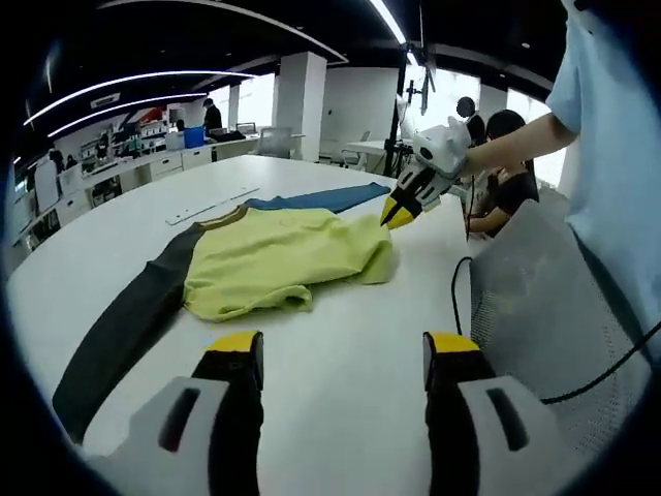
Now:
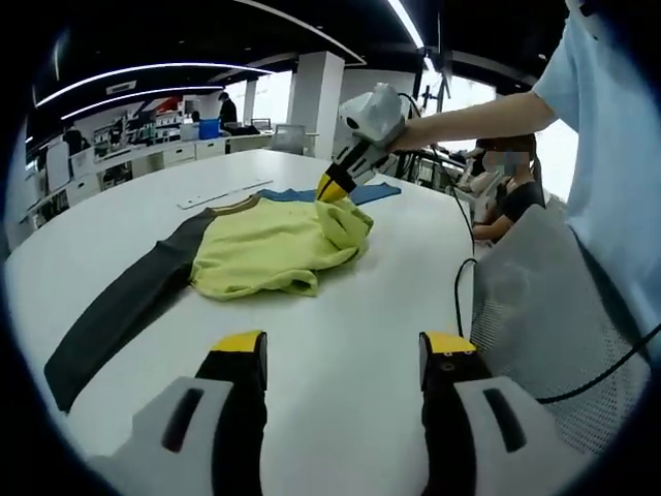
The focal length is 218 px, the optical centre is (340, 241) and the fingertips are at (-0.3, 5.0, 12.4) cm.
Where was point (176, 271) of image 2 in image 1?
[168, 294]
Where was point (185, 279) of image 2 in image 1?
[178, 301]
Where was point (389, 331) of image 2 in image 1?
[388, 339]
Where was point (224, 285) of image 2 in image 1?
[218, 306]
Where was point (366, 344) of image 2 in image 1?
[365, 355]
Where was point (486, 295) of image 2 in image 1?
[484, 292]
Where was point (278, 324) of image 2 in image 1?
[275, 343]
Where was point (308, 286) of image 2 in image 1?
[302, 302]
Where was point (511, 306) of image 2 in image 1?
[510, 302]
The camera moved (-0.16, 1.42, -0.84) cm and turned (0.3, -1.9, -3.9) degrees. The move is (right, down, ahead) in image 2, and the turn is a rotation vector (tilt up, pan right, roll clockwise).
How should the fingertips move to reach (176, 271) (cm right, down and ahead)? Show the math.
Same point in image 1: (168, 294)
Lens distortion: too large to triangulate
Depth by eye: about 21.2 cm
Right of the camera: about -20.4 cm
Down from the camera: about 3.6 cm
From the fingertips = (right, down, depth) - fingertips = (-20.4, 3.6, 21.2) - (-0.3, 5.0, 12.4) = (-20.1, -1.4, 8.8) cm
Between the fingers? no
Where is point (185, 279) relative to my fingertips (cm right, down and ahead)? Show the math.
Same point in image 1: (178, 301)
Lens distortion: too large to triangulate
Depth by eye: about 22.0 cm
Right of the camera: about -19.5 cm
Down from the camera: about 4.7 cm
From the fingertips = (right, down, depth) - fingertips = (-19.5, 4.7, 22.0) - (-0.3, 5.0, 12.4) = (-19.2, -0.3, 9.6) cm
Between the fingers? no
